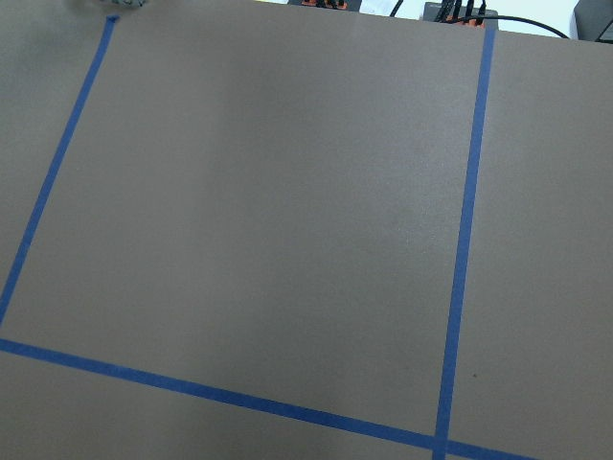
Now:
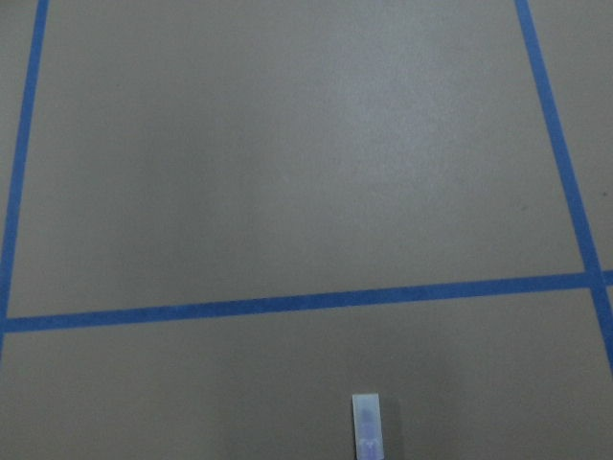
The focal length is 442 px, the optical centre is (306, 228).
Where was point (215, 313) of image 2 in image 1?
[145, 381]
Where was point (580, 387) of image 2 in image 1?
out of view
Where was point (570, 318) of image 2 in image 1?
out of view
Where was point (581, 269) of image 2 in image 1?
[432, 433]
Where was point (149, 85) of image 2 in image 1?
[152, 175]
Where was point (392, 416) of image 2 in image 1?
out of view
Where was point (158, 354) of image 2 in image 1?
[95, 399]
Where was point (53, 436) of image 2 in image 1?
[3, 438]
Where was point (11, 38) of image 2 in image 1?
[59, 101]
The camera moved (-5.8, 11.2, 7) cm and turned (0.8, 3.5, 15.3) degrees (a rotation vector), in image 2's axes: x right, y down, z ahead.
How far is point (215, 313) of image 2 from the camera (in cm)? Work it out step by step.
Match in image 1: (145, 381)
Lens distortion: small
With the camera's turn undone = (145, 381) rotated by (-0.8, -3.5, -15.3) degrees = (162, 433)
Parallax in y = 433 - 313 = 120 px
Pixels from centre = 433 - 228 = 205 px
Depth = (focal length * move down - pixels from centre * move ahead) / parallax = (442 * 11.2 - 205 * 7) / 120 = (4950.4 - 1435) / 120 = 3515.4 / 120 = 29.3 cm
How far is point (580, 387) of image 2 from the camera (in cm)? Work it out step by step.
Match in image 1: out of view, so can't triangulate
Depth ≈ 26.3 cm
